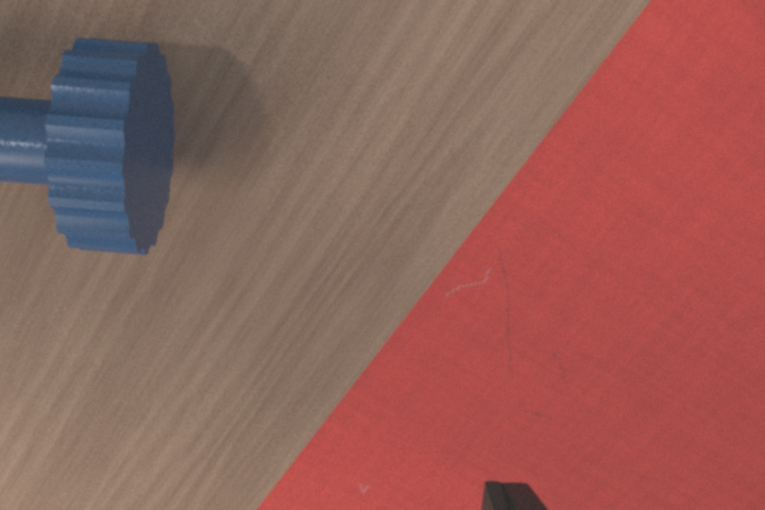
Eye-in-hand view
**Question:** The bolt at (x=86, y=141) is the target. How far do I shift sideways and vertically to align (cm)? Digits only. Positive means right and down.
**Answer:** (-2.5, -3.8)

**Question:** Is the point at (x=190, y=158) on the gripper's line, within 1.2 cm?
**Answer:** no

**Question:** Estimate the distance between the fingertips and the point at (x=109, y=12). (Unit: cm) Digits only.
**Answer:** 9.5

